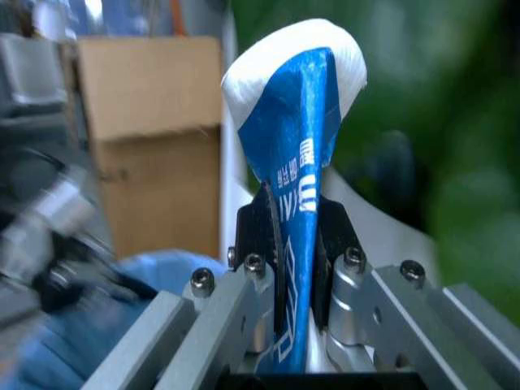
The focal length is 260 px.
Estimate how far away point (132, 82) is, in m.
0.615
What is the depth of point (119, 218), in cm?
72.5
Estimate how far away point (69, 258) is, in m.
0.287
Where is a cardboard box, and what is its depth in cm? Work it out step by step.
Pixel: (152, 89)
Endpoints: (92, 148), (218, 146)
Apparent size = √((218 - 92)² + (148 - 146)²) = 126 px
Real size ≈ 33.8 cm
Depth = focal length × real size / apparent size = 260 × 33.8 / 126 = 69.7 cm
